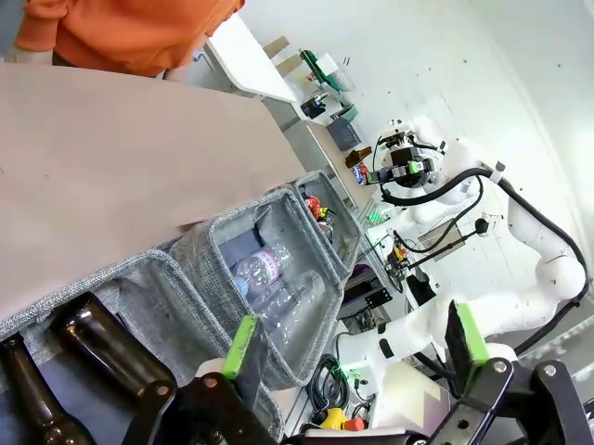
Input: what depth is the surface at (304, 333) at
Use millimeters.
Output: 505
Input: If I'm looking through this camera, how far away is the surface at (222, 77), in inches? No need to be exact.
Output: 39
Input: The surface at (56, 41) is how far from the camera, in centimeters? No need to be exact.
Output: 38
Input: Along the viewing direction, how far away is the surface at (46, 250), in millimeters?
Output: 263
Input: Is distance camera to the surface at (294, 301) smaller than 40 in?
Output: yes
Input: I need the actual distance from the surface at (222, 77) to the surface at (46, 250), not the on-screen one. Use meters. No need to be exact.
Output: 0.88
